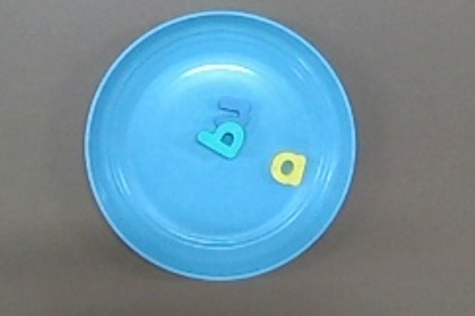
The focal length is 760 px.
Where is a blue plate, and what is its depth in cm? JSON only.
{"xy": [218, 126], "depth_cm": 56.6}
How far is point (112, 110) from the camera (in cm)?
56.1
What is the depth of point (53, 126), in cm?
57.2
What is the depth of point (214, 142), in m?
0.56
